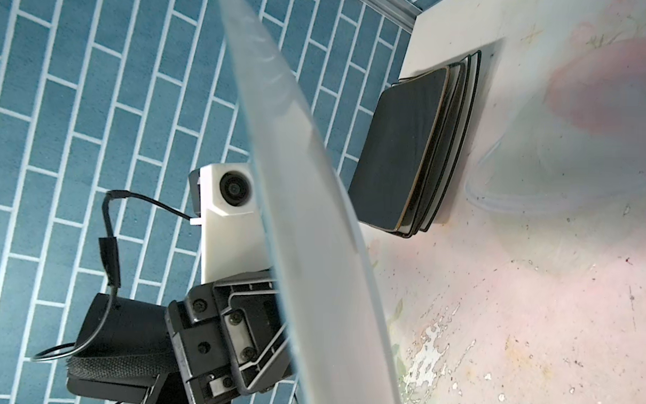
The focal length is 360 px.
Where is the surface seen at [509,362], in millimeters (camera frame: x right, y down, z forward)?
(170, 137, 292)

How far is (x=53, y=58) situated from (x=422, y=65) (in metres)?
0.545

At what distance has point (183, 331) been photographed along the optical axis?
8.08 inches

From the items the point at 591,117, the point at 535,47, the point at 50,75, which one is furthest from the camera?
the point at 50,75

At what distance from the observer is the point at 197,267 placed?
0.704m

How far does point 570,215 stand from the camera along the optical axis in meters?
0.279

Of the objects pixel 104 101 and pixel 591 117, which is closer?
pixel 591 117

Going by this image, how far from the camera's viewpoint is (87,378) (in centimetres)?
24.8

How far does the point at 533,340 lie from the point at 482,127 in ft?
0.818

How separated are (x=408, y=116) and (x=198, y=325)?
400 mm

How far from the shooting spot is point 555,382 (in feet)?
0.807

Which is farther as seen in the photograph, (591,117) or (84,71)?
(84,71)

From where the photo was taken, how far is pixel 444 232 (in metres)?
0.441

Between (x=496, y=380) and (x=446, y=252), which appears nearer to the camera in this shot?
(x=496, y=380)

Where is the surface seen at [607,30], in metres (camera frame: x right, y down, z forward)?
(0.253, -0.143, 0.302)

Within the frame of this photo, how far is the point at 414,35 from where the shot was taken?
0.691 metres

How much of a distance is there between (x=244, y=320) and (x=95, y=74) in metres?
0.576

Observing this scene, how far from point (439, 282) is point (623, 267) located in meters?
0.214

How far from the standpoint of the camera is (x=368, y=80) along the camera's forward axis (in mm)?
758

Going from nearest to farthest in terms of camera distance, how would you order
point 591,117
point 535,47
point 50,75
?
point 591,117 < point 535,47 < point 50,75

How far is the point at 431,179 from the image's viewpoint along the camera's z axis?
0.440 meters

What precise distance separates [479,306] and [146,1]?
643 millimetres

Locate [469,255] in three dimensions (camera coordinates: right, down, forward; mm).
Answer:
(166, 57, 384)
